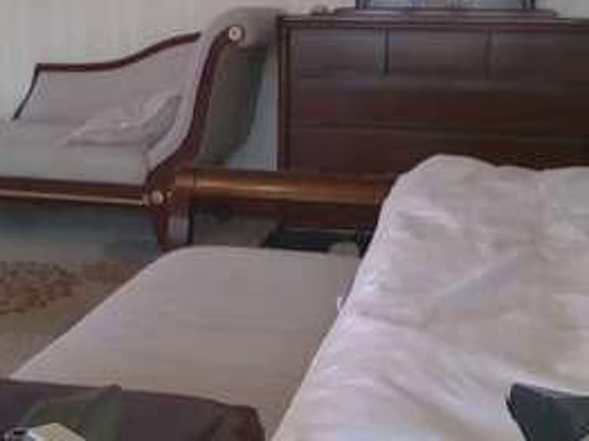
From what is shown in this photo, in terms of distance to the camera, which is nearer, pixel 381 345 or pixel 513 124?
pixel 381 345

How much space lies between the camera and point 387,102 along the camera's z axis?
321.9 cm

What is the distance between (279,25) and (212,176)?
4.956ft

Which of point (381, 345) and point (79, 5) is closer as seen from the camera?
point (381, 345)

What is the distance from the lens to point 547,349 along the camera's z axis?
2.669ft

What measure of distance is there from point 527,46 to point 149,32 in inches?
63.96

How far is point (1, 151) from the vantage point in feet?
10.724

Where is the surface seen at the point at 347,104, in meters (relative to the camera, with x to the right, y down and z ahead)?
(0.191, -0.425, 3.245)

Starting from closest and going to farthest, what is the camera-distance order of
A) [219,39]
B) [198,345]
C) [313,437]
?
[313,437] → [198,345] → [219,39]

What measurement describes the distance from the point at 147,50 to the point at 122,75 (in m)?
0.149

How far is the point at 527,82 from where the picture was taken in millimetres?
3115

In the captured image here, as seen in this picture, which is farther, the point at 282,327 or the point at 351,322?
the point at 282,327

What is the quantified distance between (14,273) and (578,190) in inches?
83.43

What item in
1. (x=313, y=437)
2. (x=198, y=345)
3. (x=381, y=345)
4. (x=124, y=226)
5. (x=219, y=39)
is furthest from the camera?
(x=124, y=226)

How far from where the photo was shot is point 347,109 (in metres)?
3.249

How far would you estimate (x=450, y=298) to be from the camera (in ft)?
3.164

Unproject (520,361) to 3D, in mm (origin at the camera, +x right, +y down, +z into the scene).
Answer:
(197, 122, 782)

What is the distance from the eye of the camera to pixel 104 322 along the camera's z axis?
139.1cm

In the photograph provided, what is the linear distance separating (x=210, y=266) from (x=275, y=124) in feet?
6.881

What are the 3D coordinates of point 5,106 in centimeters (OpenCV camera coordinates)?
(-132.6, -52.2, 401.3)

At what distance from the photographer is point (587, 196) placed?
4.790 feet

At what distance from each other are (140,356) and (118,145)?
6.835 feet

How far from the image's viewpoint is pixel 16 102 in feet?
13.127
